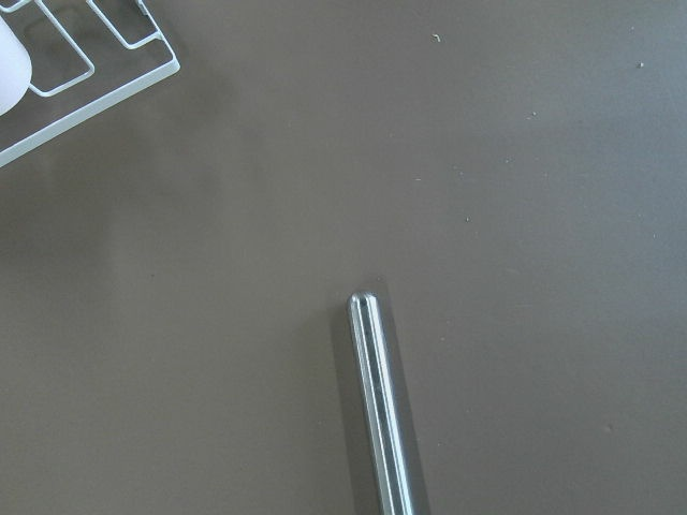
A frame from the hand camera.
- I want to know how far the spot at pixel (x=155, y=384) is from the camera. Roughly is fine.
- 35 centimeters, roughly.
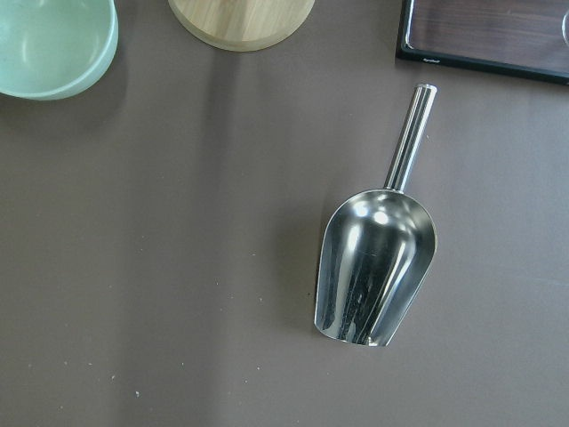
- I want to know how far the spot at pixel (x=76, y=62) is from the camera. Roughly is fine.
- 38 centimeters, roughly.
